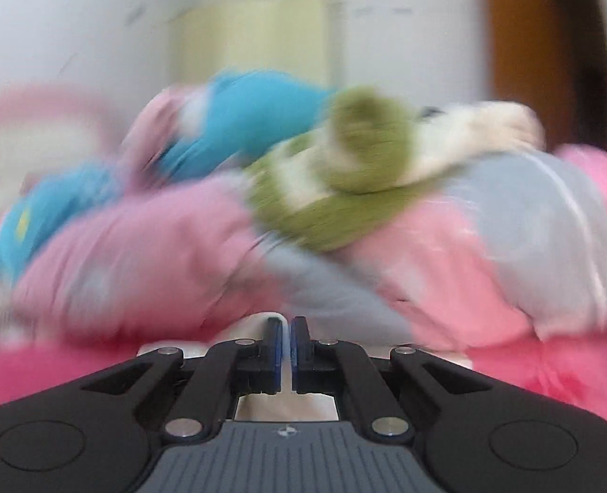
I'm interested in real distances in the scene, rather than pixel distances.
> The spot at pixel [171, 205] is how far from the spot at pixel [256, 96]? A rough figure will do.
around 27 centimetres
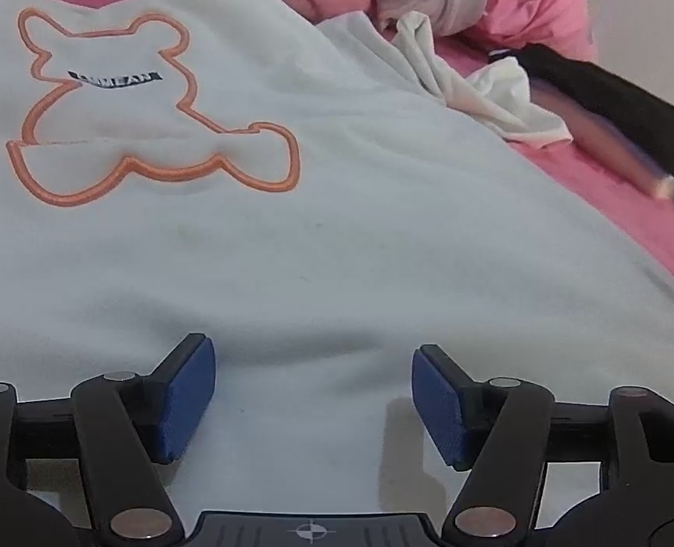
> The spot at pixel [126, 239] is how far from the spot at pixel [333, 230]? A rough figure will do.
around 8 centimetres
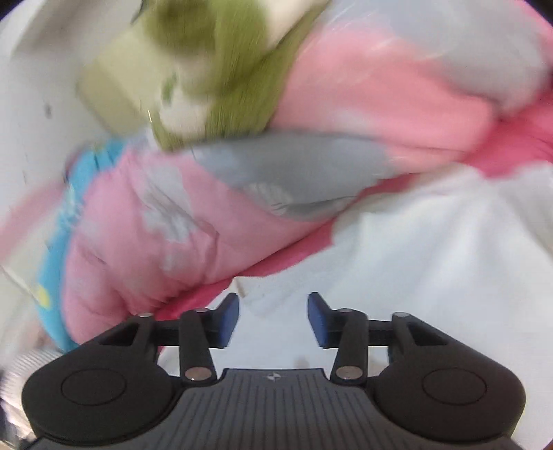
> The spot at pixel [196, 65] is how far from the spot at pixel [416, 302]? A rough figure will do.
around 28 centimetres
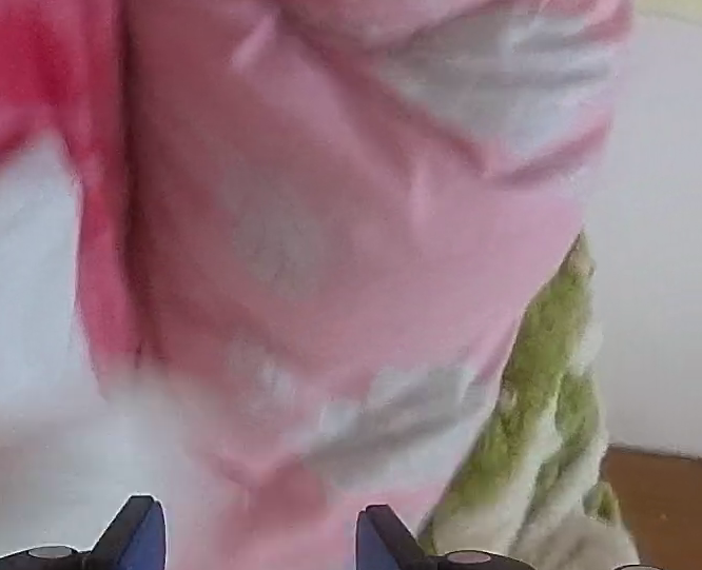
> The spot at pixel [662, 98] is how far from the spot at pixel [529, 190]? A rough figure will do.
around 225 centimetres
